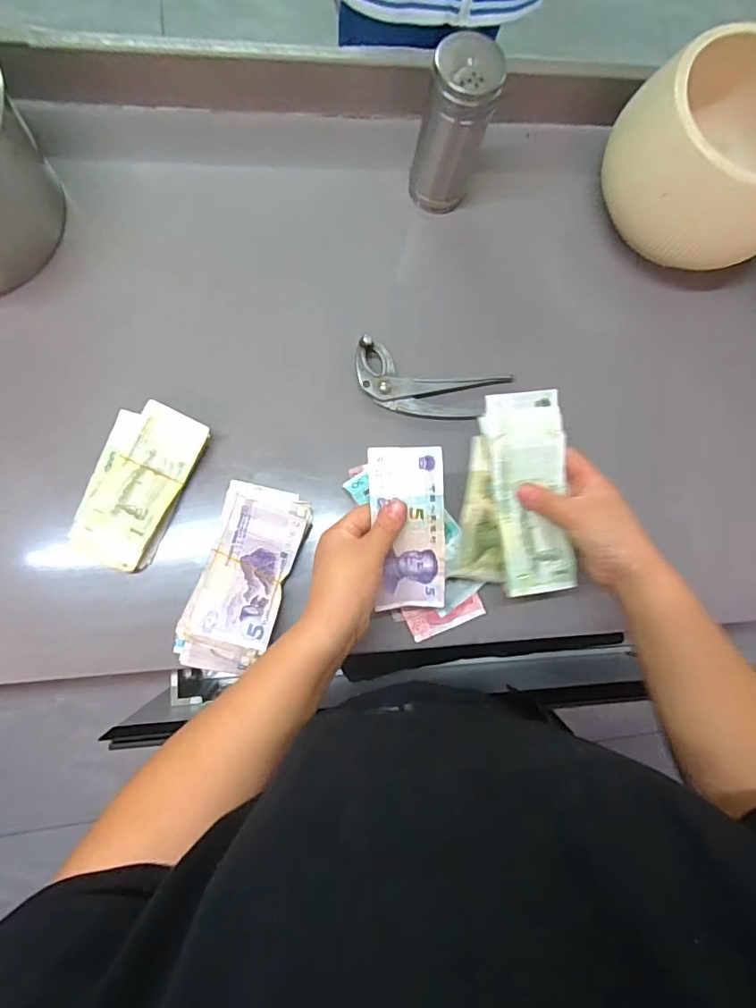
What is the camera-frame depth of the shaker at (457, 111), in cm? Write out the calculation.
Edges: (476, 32), (439, 213)
True size across the line of sight ≈ 17.0 cm
Size in pixels = √((476 - 439)² + (213 - 32)²) = 185 px
Focal length ≈ 510 px
Depth = focal length × true size / size in pixels = 510 × 17.0 / 185 = 46.9 cm
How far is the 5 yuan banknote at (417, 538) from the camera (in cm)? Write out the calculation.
Edges: (404, 447), (413, 607)
True size across the line of sight ≈ 13.1 cm
Size in pixels = √((413 - 404)² + (607 - 447)²) = 160 px
Depth = focal length × true size / size in pixels = 510 × 13.1 / 160 = 41.8 cm
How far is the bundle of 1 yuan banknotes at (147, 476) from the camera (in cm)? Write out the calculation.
Edges: (173, 408), (95, 565)
True size across the line of sight ≈ 15.9 cm
Size in pixels = √((173 - 95)² + (565 - 408)²) = 175 px
Depth = focal length × true size / size in pixels = 510 × 15.9 / 175 = 46.3 cm
